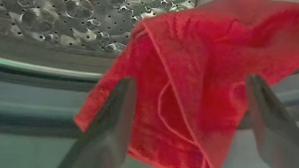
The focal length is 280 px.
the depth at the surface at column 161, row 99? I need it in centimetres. 12.6 centimetres, roughly.
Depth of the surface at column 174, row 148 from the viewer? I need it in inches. The surface at column 174, row 148 sits about 5.0 inches away.
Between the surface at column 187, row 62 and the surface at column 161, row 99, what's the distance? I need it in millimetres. Best guess: 20 millimetres.
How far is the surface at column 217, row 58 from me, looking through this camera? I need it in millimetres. Approximately 135 millimetres.
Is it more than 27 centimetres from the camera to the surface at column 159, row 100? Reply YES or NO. NO
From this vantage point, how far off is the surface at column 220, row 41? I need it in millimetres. 142 millimetres from the camera.
